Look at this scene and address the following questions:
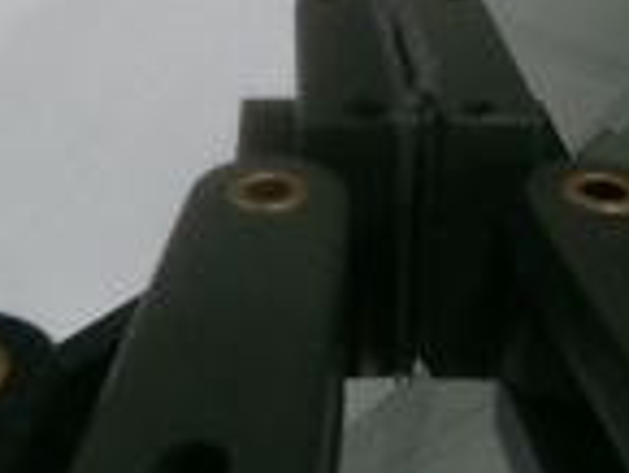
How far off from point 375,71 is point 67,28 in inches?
5.87

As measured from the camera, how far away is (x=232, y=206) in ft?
0.26

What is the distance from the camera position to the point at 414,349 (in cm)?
9.7

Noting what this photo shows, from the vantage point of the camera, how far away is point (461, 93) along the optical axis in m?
0.09

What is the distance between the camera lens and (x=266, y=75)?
234 millimetres

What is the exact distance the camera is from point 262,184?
0.08 meters

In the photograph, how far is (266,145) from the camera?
0.321 ft

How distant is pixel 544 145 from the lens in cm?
8.8

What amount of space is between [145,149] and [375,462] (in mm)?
86

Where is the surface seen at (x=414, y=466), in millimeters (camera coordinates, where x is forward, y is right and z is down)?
(189, 20, 44)

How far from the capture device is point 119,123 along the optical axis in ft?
0.72

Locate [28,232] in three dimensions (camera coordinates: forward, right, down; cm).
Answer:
(20.3, -6.1, -0.1)

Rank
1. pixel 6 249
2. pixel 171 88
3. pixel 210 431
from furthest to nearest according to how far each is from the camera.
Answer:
pixel 171 88, pixel 6 249, pixel 210 431

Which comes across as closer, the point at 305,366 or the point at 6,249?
the point at 305,366

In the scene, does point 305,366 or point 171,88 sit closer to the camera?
point 305,366

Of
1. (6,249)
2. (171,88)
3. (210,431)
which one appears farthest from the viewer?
(171,88)

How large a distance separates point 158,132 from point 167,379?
0.538ft

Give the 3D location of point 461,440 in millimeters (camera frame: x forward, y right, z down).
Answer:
(185, 28, 38)

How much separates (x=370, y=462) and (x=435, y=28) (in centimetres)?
10.8

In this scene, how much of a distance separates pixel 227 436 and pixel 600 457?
0.120ft

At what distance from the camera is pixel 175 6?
0.24 meters

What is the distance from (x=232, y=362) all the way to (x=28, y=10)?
186mm
